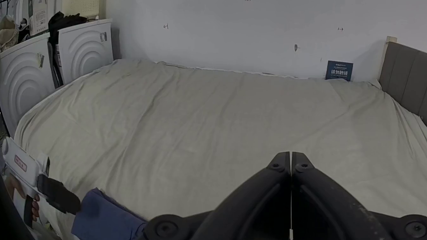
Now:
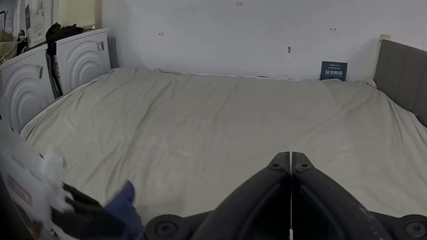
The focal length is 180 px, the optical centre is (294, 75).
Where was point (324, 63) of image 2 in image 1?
[330, 62]
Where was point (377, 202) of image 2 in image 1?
[385, 203]
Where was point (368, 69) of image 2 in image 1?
[373, 70]
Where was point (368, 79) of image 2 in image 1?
[373, 80]
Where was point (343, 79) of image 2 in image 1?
[348, 79]
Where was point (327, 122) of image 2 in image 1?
[334, 122]
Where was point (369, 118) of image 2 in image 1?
[376, 119]
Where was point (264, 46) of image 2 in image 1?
[270, 43]
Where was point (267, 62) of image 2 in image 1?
[273, 59]
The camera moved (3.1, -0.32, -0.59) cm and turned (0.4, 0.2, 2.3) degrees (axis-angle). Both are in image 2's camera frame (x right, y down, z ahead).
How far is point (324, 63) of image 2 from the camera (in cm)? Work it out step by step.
Match in image 1: (330, 62)
Lens distortion: small
Without the rotation = (330, 62) rotated by (-0.4, -0.2, -2.3) degrees = (329, 62)
Parallax in x = 329 - 324 = 5 px, too small to triangulate
Depth ≈ 119.7 cm
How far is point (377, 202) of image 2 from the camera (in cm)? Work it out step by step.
Match in image 1: (385, 203)
Lens distortion: too large to triangulate
Depth ≈ 32.5 cm
